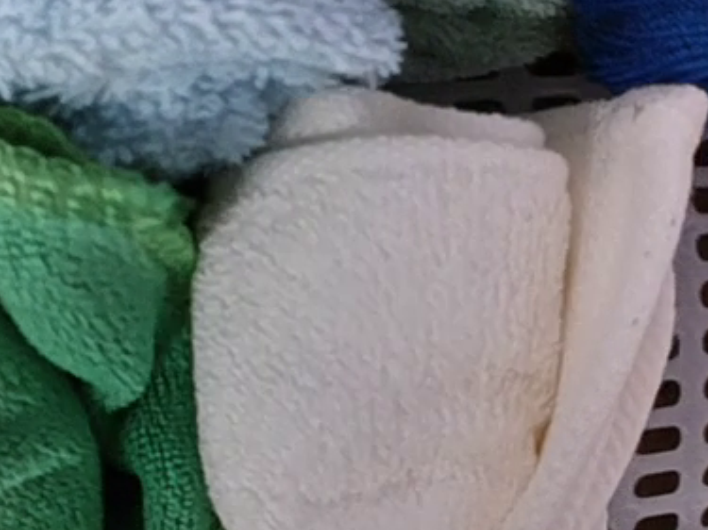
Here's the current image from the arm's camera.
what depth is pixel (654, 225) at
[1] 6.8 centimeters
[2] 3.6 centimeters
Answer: [1] 6.8 centimeters
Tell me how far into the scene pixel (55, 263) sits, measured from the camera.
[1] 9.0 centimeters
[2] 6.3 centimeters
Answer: [2] 6.3 centimeters
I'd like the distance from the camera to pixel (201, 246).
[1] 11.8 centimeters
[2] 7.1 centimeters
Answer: [2] 7.1 centimeters
